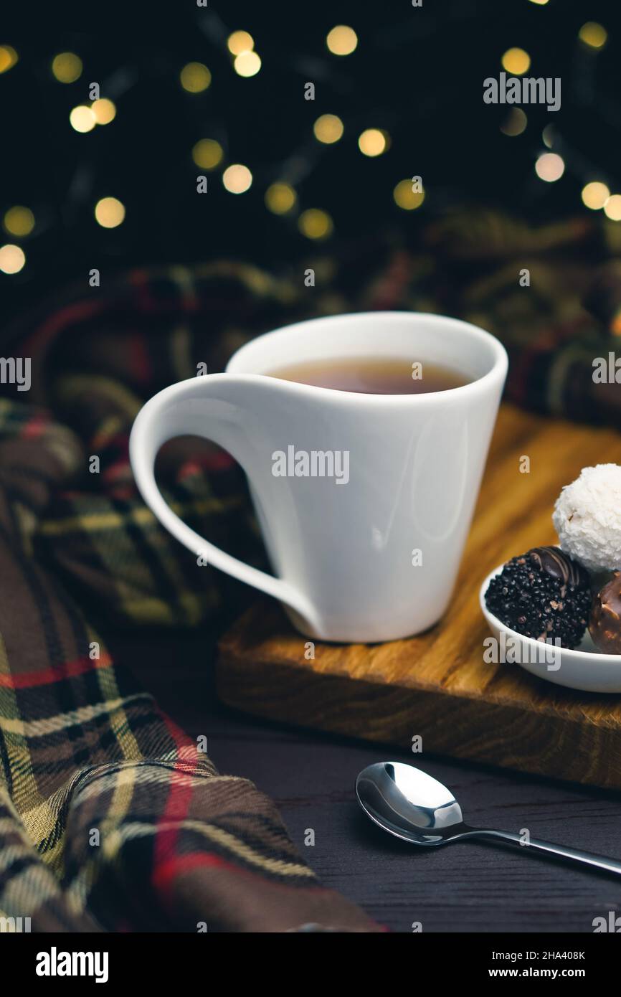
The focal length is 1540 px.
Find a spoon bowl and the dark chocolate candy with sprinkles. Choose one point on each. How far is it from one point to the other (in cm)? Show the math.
Spoon bowl: pixel (409, 802), depth ≈ 47.7 cm
Dark chocolate candy with sprinkles: pixel (542, 596), depth ≈ 48.2 cm
Gap across the image ≈ 7.6 cm
Depth gap = 48.2 − 47.7 = 0.5 cm
Total distance = √(gap across the image² + depth gap²) = √(7.6² + 0.5²) = 7.6 cm
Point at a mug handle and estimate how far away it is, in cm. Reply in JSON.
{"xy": [217, 430], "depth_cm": 50.7}
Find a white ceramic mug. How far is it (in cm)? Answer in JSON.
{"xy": [366, 465], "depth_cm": 49.2}
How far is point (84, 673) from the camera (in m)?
0.525
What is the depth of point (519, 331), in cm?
69.2
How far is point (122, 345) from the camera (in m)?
0.684
